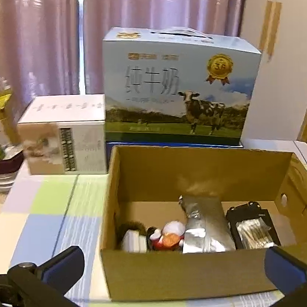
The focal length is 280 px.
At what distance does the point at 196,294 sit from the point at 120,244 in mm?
147

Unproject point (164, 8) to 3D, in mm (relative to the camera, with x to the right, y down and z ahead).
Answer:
(46, -775, 1325)

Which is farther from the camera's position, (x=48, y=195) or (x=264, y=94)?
(x=264, y=94)

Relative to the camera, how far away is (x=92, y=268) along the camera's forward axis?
1.337ft

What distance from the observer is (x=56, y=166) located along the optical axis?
0.57 metres

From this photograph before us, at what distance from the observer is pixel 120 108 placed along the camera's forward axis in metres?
0.50

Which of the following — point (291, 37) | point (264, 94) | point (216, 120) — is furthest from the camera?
point (264, 94)

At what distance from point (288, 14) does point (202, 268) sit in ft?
3.00

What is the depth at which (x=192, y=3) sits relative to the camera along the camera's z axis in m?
1.27

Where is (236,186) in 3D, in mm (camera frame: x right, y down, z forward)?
(162, 63, 519)

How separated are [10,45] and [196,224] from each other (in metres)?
1.52

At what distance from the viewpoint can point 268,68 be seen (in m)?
1.01

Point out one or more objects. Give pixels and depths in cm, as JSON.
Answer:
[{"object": "small red-and-white figurine", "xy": [169, 235], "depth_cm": 41.2}, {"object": "white block", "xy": [134, 240], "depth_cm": 38.5}, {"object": "silver foil pouch", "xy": [204, 225], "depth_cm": 41.0}, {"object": "milk carton case", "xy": [180, 95], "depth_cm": 49.0}, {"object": "cardboard box", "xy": [182, 274], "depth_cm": 31.6}, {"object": "white box", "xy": [64, 132], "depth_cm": 53.1}]

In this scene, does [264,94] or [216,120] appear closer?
[216,120]

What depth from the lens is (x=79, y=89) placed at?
1554 mm

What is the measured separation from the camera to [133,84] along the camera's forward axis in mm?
476

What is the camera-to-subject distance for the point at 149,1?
1319mm

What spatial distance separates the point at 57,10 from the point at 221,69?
1.21 metres
